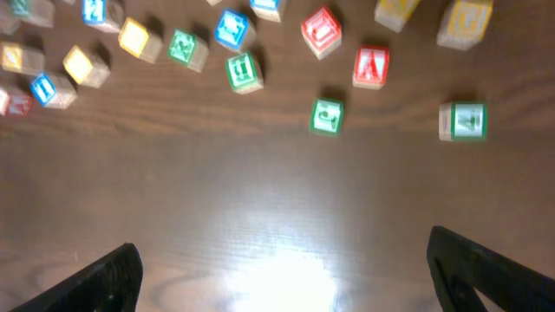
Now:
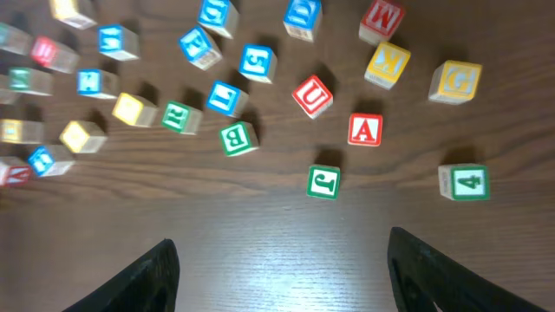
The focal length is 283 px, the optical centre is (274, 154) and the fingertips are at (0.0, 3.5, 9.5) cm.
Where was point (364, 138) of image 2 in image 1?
[369, 76]
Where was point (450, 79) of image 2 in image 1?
[461, 17]
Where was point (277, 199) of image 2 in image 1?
[279, 138]
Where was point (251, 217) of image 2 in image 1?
[253, 155]
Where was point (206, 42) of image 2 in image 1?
out of view
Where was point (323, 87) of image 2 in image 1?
[333, 21]
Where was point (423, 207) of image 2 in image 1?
[422, 149]
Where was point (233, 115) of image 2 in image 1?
[240, 51]
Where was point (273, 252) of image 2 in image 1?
[272, 191]
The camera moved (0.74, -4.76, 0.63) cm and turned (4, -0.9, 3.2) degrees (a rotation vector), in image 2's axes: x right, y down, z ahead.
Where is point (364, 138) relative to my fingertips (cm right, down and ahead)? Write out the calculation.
Match in image 1: (369, 76)
Lens distortion: small
Corrected for the turn = (369, 76) rotated by (-4, 0.9, -3.2) degrees = (368, 91)
Disparity in y = 91 - 138 = -47 px
Pixels from centre = 91 - 154 = -63 px
Depth = (focal length · move down - pixels from centre · move ahead) / disparity = (283 · (-4.76) - (-63) · 0.63) / (-47) = (-1347.08 - (-39.69)) / (-47) = -1307.39 / (-47) = 27.8 cm
Right of the camera = (x - centre x) · depth / focal length = (364 - 274) · 27.8 / 283 = 8.8 cm
Down from the camera = (y - centre y) · depth / focal length = (138 - 154) · 27.8 / 283 = -1.6 cm
Offset = (right, down, depth) - fingertips = (8.8, -1.6, 27.8) - (0.0, 3.5, 9.5) = (8.8, -5.1, 18.3) cm
Between the fingers? no
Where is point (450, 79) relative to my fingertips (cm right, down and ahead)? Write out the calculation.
Match in image 1: (461, 17)
Lens distortion: small
Corrected for the turn = (461, 17) rotated by (-4, 0.9, -3.2) degrees = (454, 29)
Disparity in y = 29 - 79 = -50 px
Pixels from centre = 29 - 154 = -125 px
Depth = (focal length · move down - pixels from centre · move ahead) / disparity = (283 · (-4.76) - (-125) · 0.63) / (-50) = (-1347.08 - (-78.75)) / (-50) = -1268.33 / (-50) = 25.4 cm
Right of the camera ≈ 16.0 cm
Down from the camera ≈ -6.9 cm
Offset = (right, down, depth) - fingertips = (16.0, -6.9, 25.4) - (0.0, 3.5, 9.5) = (16.0, -10.4, 15.9) cm
Between the fingers? no
